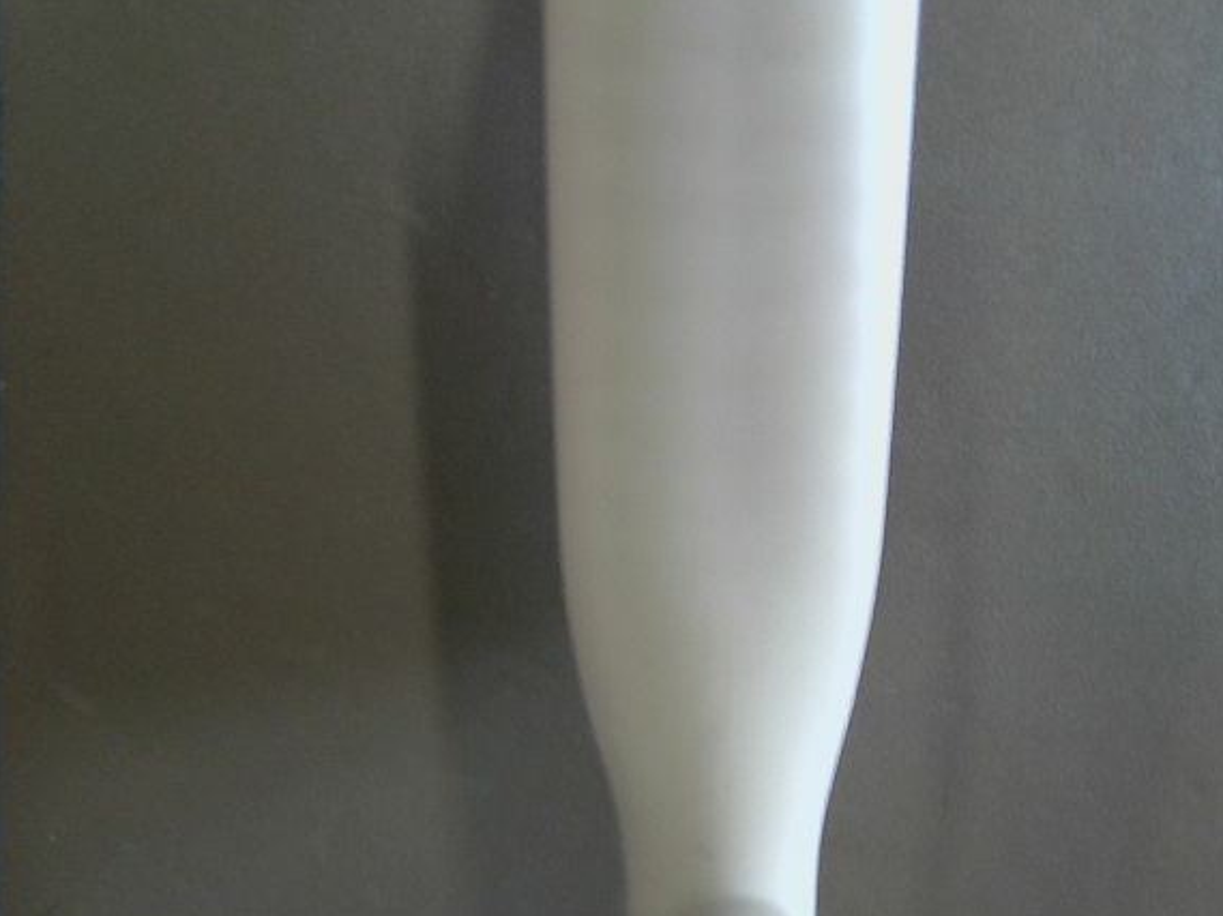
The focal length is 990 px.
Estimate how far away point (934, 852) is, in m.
0.20
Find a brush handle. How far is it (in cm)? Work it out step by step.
Pixel: (730, 112)
Opposite edges: (561, 493), (885, 493)
Size in the image = 885 - 561 = 324 px
True size ≈ 3.9 cm
Distance from the camera = focal length · true size / size in the image = 990 · 3.9 / 324 = 11.9 cm
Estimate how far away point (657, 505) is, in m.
0.11
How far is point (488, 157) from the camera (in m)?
0.18
